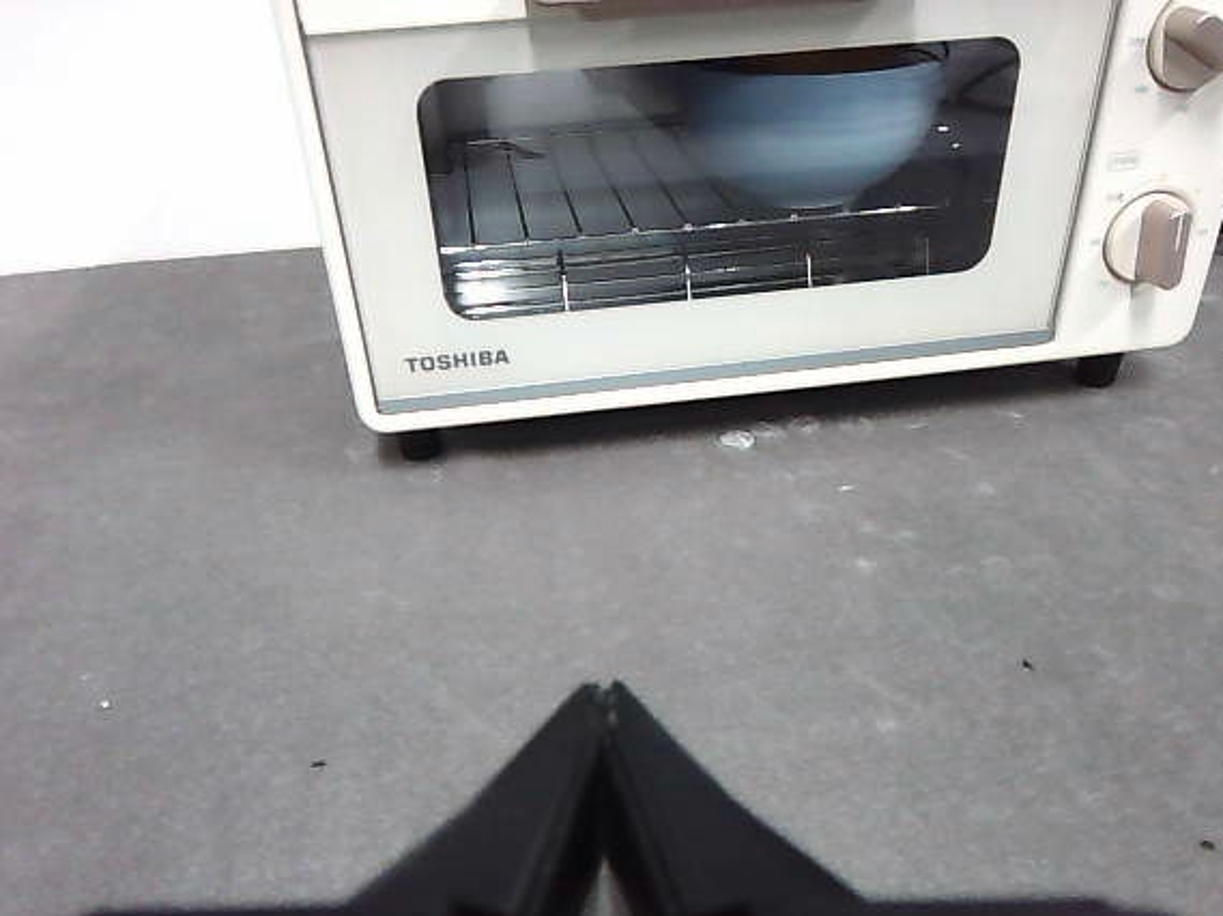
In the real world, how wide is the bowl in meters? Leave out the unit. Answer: 0.054
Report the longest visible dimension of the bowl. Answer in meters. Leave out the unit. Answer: 0.090
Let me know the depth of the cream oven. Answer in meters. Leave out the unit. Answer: 0.373
